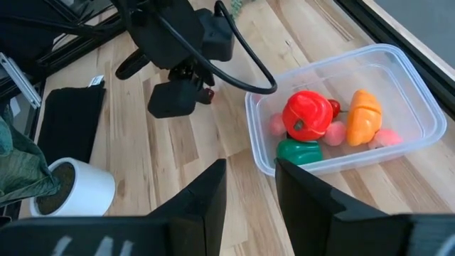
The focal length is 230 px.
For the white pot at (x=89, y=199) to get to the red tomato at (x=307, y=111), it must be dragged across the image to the right.
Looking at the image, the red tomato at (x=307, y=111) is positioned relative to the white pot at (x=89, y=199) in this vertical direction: up.
